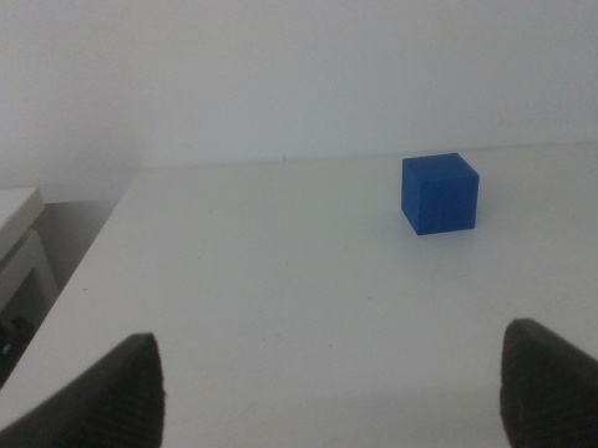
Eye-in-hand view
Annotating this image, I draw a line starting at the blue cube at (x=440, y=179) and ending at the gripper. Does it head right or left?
left
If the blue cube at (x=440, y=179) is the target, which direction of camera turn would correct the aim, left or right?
right
